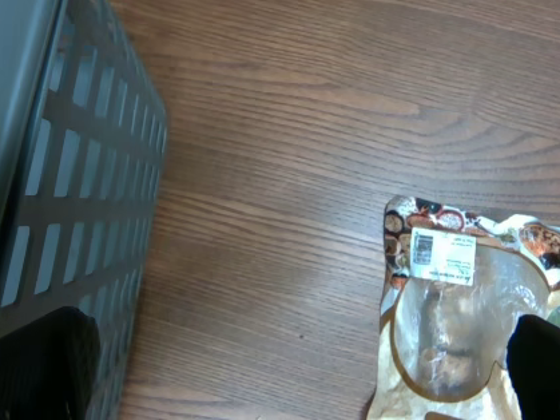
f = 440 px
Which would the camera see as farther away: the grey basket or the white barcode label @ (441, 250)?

The white barcode label

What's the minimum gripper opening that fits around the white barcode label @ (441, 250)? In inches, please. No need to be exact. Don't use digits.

Two inches

